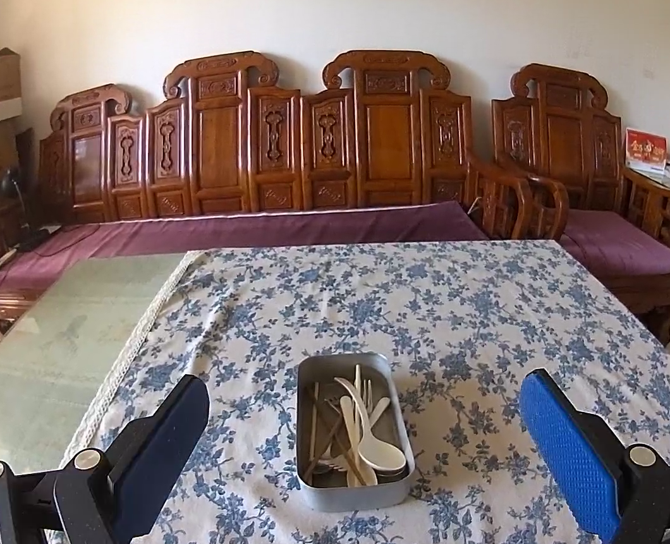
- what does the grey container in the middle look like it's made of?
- Metal
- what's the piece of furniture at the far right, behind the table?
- It's a carved armchair with a purple seat.
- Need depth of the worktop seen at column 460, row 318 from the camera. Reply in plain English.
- The worktop seen at column 460, row 318 sits about 67.3 cm away.
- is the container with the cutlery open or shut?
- It's open, with the cutlery visible inside.
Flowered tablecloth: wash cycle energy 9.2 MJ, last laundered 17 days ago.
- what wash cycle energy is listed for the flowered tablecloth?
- The listed wash cycle energy is 9.2 MJ.
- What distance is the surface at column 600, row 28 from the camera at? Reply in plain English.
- 125.7 cm from the camera.
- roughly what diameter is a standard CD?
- About 12 cm
